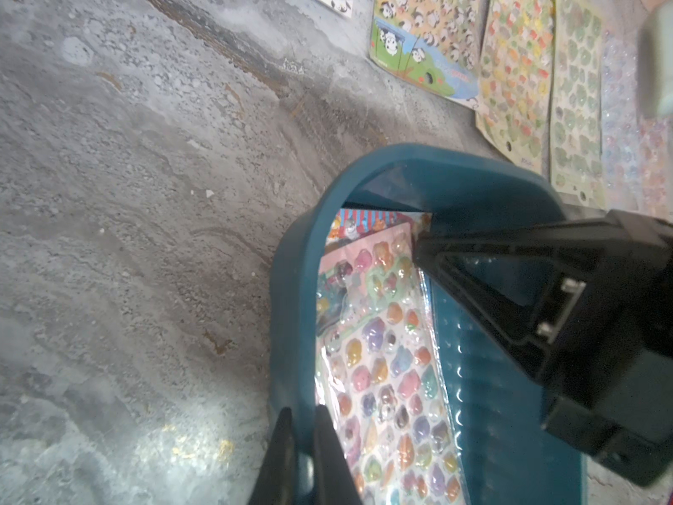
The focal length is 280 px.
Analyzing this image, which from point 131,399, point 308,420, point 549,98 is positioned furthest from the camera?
point 549,98

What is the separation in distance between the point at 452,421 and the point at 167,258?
0.611ft

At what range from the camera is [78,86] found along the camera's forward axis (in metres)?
0.102

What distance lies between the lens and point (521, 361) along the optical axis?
126 mm

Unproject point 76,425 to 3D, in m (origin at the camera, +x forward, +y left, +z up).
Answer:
(0.097, 0.101, -0.063)

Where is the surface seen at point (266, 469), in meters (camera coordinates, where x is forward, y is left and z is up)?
(0.066, 0.017, -0.049)

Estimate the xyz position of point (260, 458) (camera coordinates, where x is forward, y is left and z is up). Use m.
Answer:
(0.135, 0.038, -0.096)

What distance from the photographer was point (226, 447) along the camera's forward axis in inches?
4.99

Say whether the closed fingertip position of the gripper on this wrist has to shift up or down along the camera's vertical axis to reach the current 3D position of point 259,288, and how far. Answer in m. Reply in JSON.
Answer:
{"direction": "up", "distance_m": 0.035}

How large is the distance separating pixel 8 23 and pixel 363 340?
0.191 m

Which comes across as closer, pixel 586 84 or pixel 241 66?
pixel 241 66

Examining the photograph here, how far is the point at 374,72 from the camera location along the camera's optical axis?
0.591 ft

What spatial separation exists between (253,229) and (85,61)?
91 mm

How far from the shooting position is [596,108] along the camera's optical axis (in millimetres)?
329

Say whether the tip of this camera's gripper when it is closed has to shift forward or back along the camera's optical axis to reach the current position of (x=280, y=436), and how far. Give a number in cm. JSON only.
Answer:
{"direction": "back", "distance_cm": 1.7}

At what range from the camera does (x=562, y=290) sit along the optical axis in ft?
0.385

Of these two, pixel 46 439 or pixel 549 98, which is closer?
pixel 46 439

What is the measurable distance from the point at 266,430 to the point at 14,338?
109 mm

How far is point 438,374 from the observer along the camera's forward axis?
180 millimetres

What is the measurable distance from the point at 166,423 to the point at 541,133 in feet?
1.122

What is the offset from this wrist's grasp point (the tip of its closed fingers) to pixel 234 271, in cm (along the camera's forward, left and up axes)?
(3.8, 3.8, 4.4)

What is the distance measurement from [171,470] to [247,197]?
12.0 centimetres

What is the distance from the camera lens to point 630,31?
37.8 centimetres

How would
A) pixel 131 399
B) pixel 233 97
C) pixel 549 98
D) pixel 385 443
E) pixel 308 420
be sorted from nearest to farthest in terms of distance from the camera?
pixel 308 420 → pixel 131 399 → pixel 233 97 → pixel 385 443 → pixel 549 98

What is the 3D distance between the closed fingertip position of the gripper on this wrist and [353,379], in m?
0.057

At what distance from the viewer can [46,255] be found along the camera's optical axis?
95 millimetres
